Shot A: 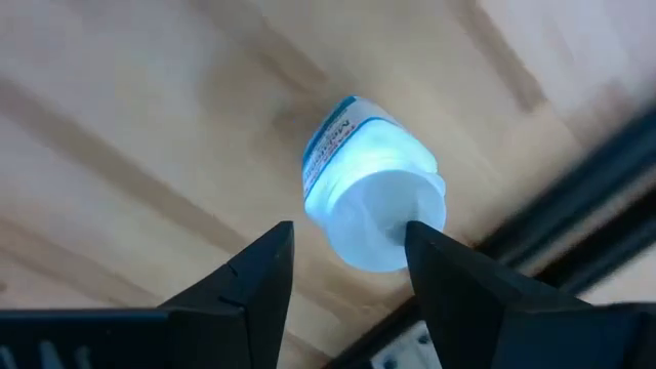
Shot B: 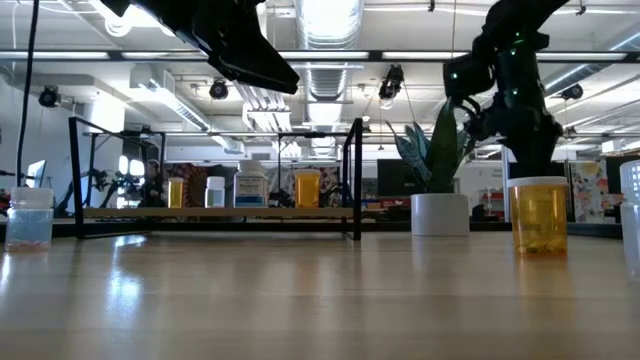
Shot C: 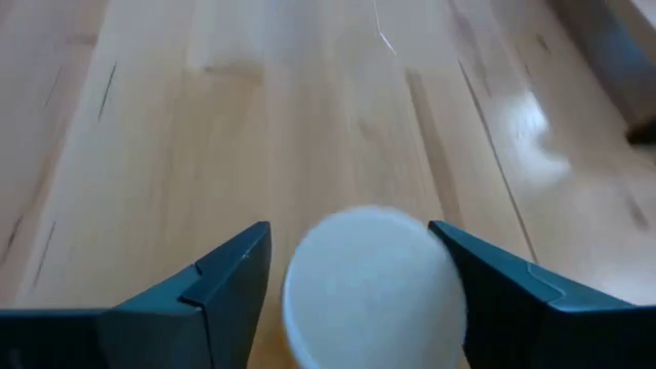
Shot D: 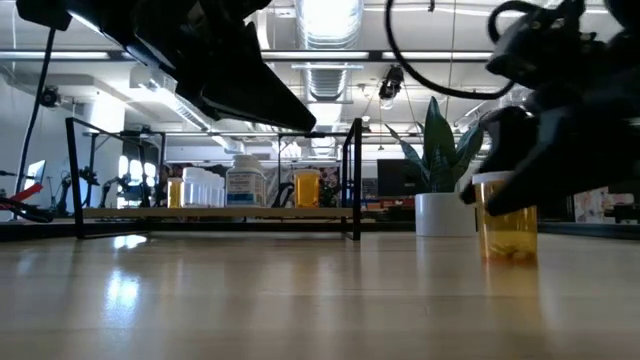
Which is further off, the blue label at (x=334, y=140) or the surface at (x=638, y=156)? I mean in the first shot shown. The surface at (x=638, y=156).
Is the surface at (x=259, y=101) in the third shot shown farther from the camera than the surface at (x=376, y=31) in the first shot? Yes.
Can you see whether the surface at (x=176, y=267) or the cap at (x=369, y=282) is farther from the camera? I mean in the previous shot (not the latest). The surface at (x=176, y=267).
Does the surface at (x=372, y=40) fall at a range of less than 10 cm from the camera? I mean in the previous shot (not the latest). No.
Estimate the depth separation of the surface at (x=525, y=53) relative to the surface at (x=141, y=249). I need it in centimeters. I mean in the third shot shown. ~11.5 cm.
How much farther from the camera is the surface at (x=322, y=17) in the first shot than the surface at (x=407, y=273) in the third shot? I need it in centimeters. 6.6 cm.
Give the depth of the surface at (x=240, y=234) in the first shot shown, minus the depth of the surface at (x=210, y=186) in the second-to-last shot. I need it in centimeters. 3.6 cm.
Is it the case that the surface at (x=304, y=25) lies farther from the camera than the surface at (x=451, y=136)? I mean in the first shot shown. No.
